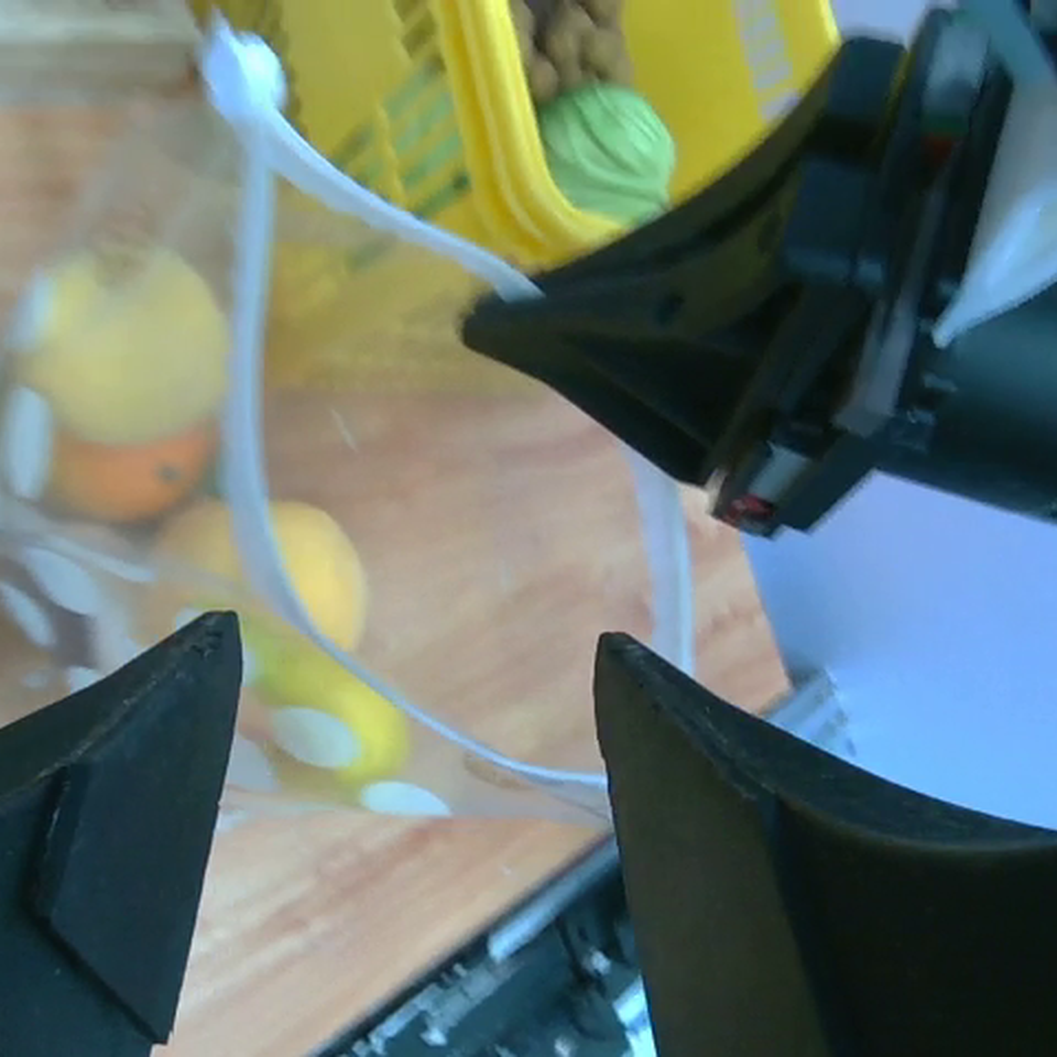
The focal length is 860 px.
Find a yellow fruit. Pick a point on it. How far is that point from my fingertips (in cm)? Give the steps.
Where the fingertips would meet: at (414, 643), depth ≈ 14.9 cm
Yellow fruit: at (128, 357), depth ≈ 23.5 cm
Forward = object depth - fingertip depth = 23.5 - 14.9 = 8.6 cm
Right of the fingertips ≈ -7.9 cm
Down from the fingertips ≈ -6.7 cm
Straight-line distance = √(forward² + right² + down²) = √(8.6² + (-7.9)² + (-6.7)²) = 13.5 cm
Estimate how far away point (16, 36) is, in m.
0.37
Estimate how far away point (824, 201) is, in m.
0.14
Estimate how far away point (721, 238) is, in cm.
17.6
